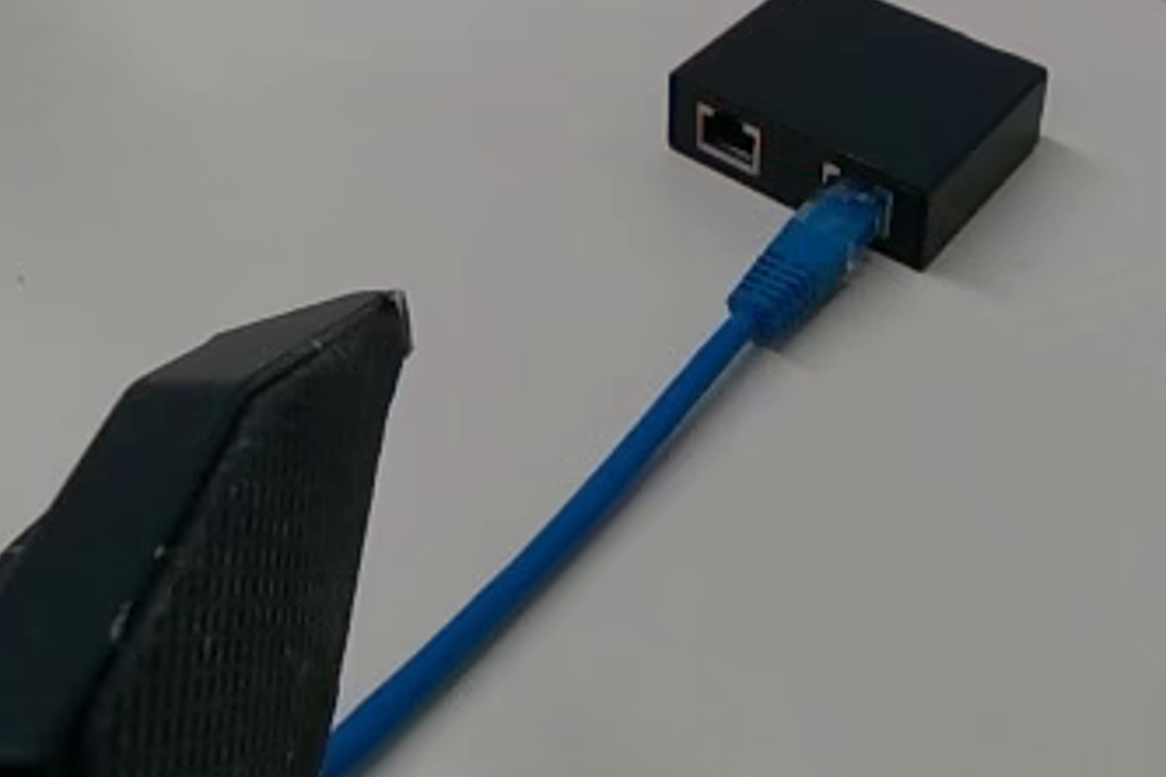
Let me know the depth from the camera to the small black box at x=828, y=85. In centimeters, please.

24.7 centimeters

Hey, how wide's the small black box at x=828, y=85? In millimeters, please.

59 millimeters

